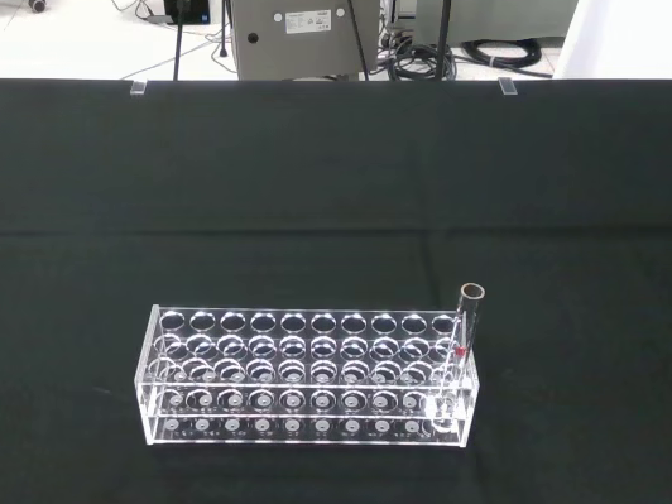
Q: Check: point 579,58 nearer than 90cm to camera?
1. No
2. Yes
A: 1
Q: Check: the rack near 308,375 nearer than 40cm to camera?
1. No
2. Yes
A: 1
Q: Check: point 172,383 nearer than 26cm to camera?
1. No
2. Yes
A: 1
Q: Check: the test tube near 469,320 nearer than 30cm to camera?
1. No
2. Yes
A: 1
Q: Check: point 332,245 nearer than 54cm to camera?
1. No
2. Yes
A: 1
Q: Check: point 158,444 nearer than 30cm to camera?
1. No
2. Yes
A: 1
